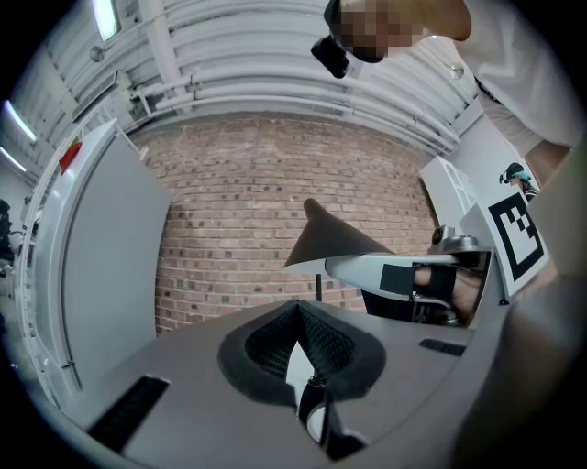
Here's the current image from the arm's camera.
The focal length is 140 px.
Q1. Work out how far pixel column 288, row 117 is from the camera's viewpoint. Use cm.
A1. ~112.0 cm.

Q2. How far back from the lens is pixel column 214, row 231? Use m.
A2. ~0.715 m.

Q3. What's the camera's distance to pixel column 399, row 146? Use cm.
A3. ~128.5 cm.

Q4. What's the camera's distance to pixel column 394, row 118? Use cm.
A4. ~110.0 cm.

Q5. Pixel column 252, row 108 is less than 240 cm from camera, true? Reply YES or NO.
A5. YES.

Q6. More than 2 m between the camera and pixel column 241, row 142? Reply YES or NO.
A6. NO.

